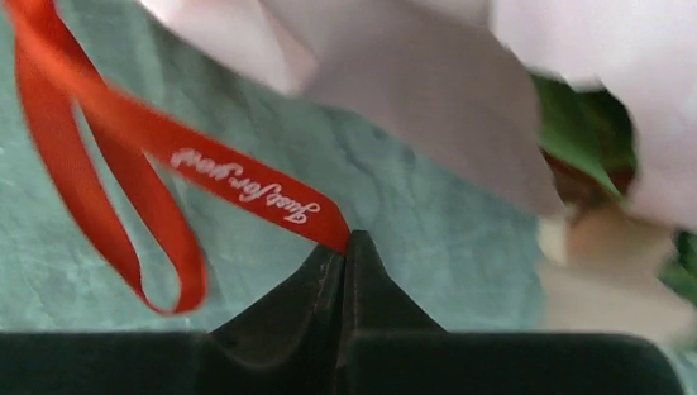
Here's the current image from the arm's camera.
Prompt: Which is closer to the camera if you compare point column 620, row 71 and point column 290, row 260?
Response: Point column 620, row 71

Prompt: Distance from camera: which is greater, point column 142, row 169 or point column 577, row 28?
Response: Point column 142, row 169

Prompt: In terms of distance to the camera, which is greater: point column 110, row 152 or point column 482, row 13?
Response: Point column 110, row 152

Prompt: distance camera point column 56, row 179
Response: 14.6 cm

